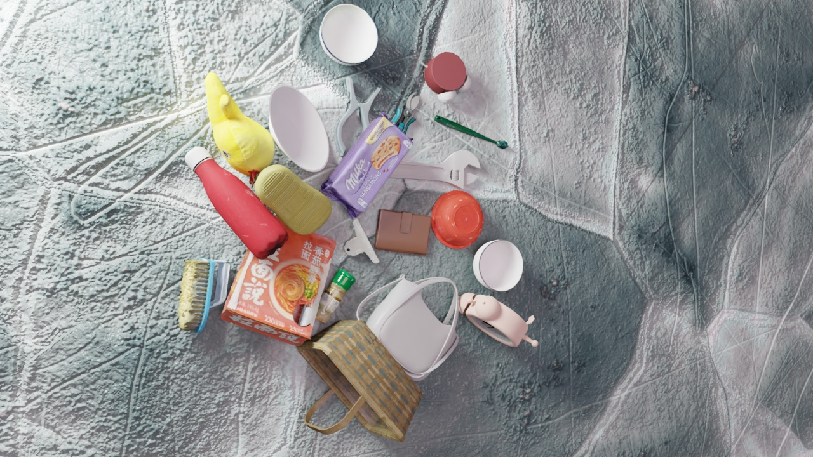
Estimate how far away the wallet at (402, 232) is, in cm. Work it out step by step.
Edges: (376, 229), (429, 236)
Actual span ≈ 11.2 cm
Apparent span = √((429 - 376)² + (236 - 229)²) = 53 px
Focal length ≈ 580 px
Depth = focal length · actual span / apparent span = 580 · 11.2 / 53 = 122.6 cm
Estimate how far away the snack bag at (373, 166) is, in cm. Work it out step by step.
Edges: (396, 126), (339, 202)
Actual span ≈ 19.1 cm
Apparent span = √((396 - 339)² + (202 - 126)²) = 95 px
Depth = focal length · actual span / apparent span = 580 · 19.1 / 95 = 116.6 cm
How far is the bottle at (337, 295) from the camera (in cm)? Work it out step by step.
Edges: (348, 272), (317, 320)
Actual span ≈ 11.6 cm
Apparent span = √((348 - 317)² + (320 - 272)²) = 57 px
Depth = focal length · actual span / apparent span = 580 · 11.6 / 57 = 118.0 cm
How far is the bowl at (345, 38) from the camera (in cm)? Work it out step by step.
Edges: (348, 3), (348, 65)
Actual span ≈ 12.5 cm
Apparent span = 65 - 3 = 62 px
Depth = focal length · actual span / apparent span = 580 · 12.5 / 62 = 116.9 cm
